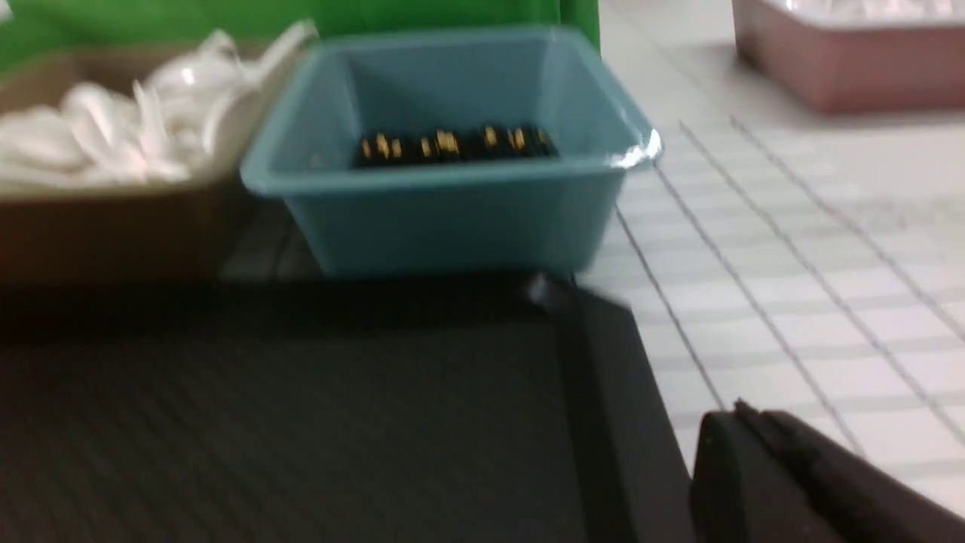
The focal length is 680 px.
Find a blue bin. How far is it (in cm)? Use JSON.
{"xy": [453, 203], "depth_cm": 37.0}
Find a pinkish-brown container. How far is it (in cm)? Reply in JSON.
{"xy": [844, 53], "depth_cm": 62.2}
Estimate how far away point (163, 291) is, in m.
0.419
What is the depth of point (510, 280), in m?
0.413
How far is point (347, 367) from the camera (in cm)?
36.9
